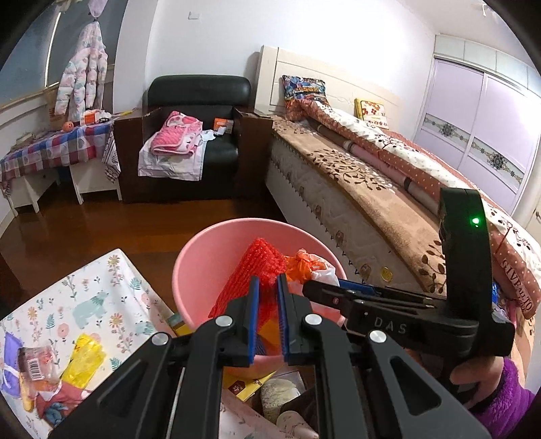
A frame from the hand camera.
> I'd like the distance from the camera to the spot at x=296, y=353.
~65 millimeters.
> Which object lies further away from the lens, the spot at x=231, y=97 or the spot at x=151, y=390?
The spot at x=231, y=97.
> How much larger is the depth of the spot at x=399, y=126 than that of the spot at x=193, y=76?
~814 millimeters.
